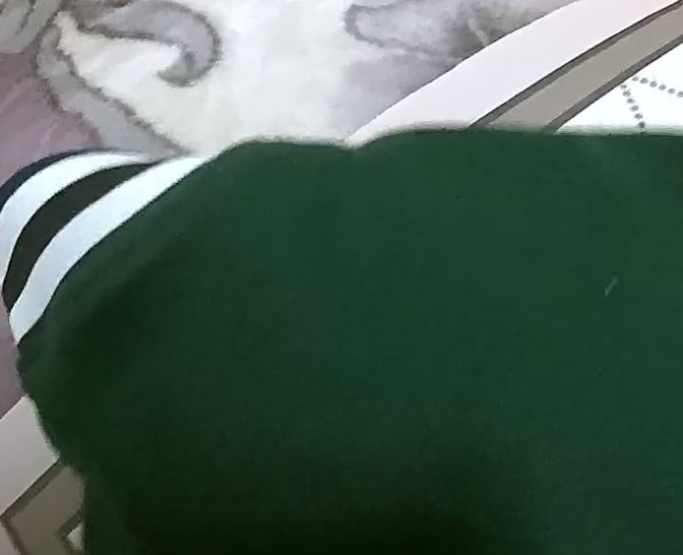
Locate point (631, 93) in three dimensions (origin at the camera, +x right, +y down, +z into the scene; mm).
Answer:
(129, -91, 249)

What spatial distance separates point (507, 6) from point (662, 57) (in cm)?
8.1

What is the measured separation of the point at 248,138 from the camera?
0.823 feet

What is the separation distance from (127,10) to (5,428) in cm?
24.2

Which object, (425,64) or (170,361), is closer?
(170,361)

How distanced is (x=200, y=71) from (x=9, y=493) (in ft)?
0.665

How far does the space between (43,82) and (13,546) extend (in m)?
0.238

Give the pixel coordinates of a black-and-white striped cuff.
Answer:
(63,237)

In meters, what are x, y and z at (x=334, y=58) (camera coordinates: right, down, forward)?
(-0.004, -0.103, 0.271)

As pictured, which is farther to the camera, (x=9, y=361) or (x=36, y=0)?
(x=36, y=0)

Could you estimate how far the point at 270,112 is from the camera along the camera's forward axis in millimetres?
257

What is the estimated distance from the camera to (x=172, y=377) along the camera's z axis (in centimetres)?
13.9

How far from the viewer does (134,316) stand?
0.148 metres

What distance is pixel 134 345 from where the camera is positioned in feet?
0.473

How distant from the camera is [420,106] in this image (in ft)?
0.818

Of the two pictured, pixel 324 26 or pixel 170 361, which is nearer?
pixel 170 361

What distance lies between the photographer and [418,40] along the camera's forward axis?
0.895 ft

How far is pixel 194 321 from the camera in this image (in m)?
0.146

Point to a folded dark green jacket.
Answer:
(494, 387)
